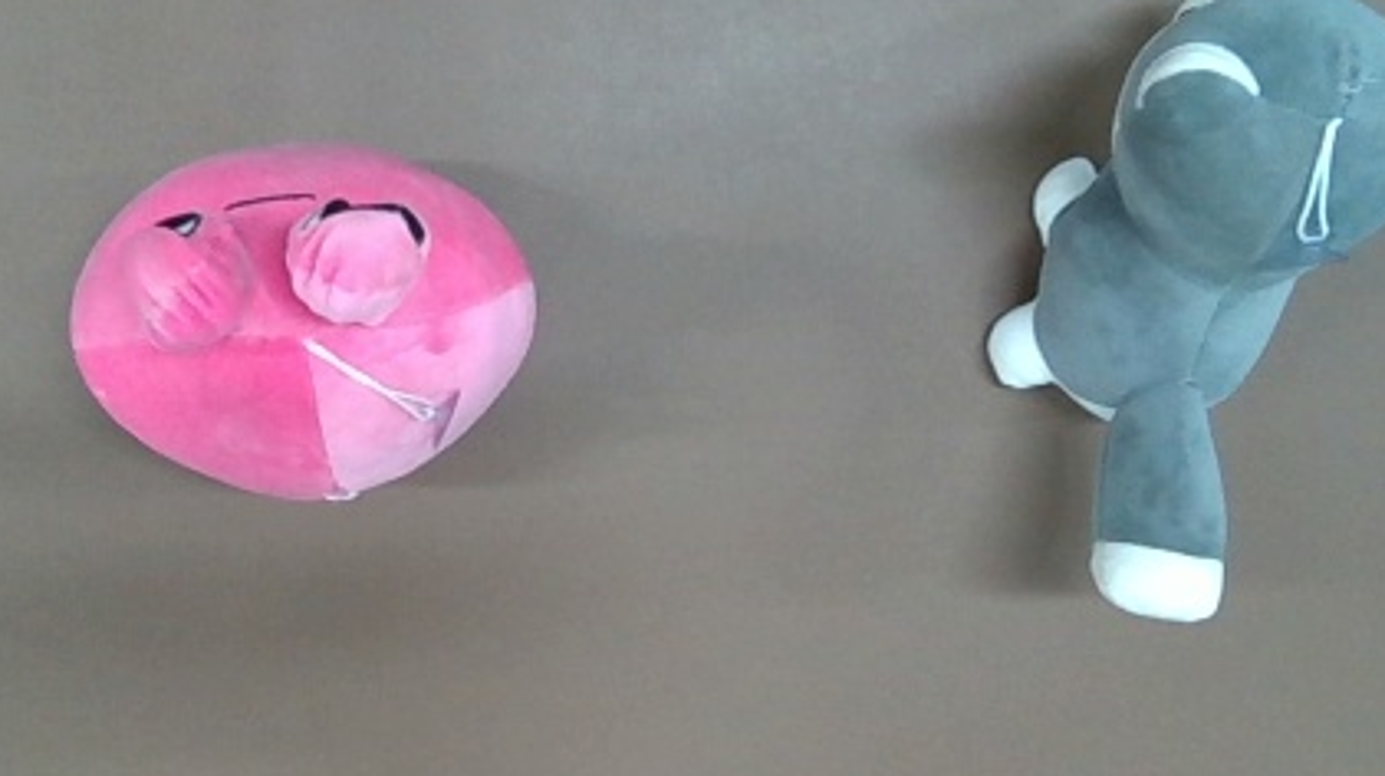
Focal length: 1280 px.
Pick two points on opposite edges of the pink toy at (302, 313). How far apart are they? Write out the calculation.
Physical size ≈ 14.7 cm
Endpoints: (234, 486), (367, 153)
Size in pixels = √((367 - 234)² + (486 - 153)²) = 359 px
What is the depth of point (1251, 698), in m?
0.649
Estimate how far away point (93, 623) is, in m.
0.637
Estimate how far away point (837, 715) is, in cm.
64.9
